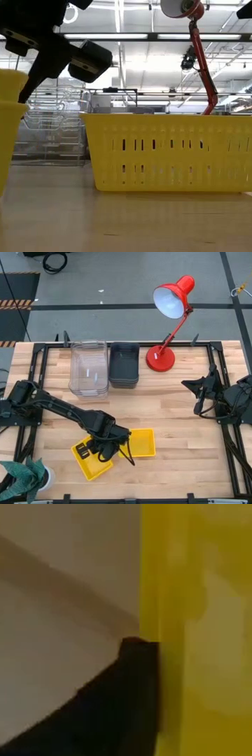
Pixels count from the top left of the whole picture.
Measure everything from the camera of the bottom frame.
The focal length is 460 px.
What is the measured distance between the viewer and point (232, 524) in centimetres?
15.6

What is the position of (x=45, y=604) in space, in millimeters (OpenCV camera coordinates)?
(-29, -10, 174)

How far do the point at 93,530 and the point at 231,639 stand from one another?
6.5 cm

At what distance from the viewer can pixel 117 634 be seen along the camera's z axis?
0.180 metres

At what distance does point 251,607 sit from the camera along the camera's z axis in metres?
0.164

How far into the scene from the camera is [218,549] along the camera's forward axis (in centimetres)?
15.7

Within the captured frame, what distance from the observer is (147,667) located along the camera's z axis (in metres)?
0.087

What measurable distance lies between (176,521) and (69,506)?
3.22 inches

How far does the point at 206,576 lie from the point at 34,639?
0.069 metres

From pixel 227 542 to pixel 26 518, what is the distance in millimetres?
73

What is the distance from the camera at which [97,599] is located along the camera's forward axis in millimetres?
176

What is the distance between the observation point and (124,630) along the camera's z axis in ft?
0.590

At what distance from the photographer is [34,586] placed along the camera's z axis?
0.565 feet

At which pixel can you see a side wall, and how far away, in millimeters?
[172, 538], 95 millimeters

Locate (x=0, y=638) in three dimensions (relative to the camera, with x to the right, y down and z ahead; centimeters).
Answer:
(-4.6, 0.3, 17.5)
